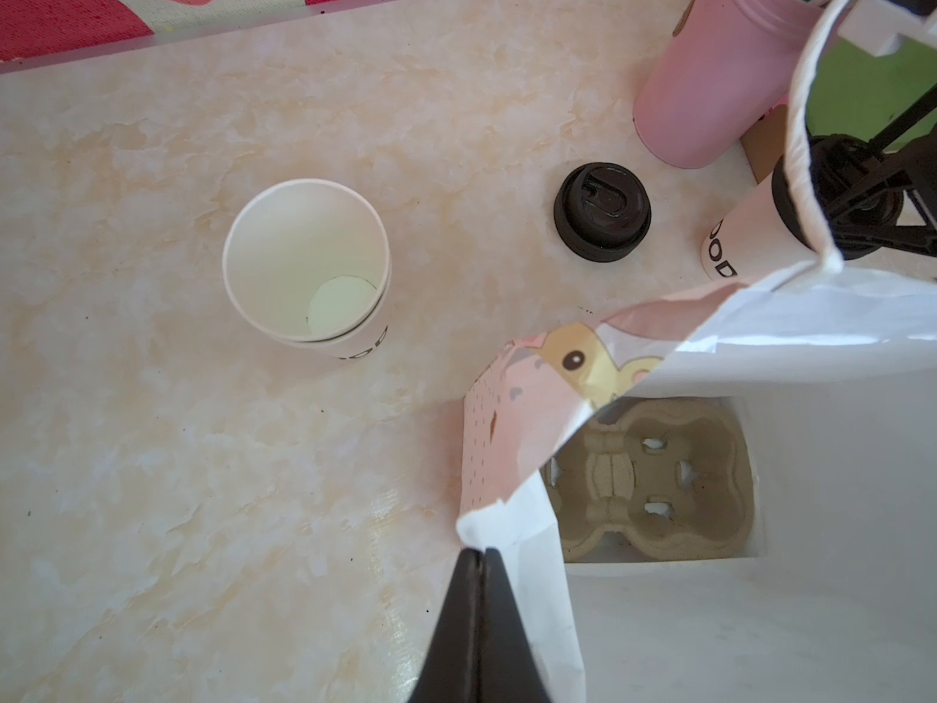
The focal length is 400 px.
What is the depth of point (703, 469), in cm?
32.5
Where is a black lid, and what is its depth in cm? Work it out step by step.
Pixel: (603, 201)
Opposite edges: (569, 247), (634, 175)
Size in the image = √((634 − 569)² + (247 − 175)²) = 97 px
True size ≈ 8.6 cm
Distance = focal length × true size / size in the image = 400 × 8.6 / 97 = 35.5 cm
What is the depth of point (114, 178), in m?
0.344
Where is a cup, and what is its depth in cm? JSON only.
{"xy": [306, 265], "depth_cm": 28.8}
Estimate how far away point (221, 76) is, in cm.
37.6
